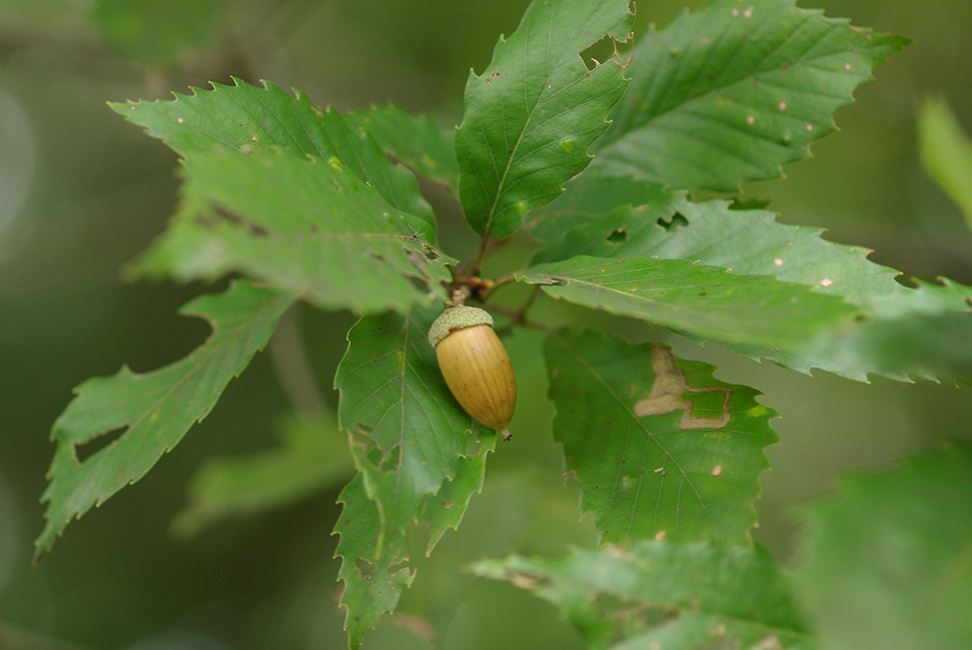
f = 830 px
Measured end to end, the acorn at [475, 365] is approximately 0.02m.
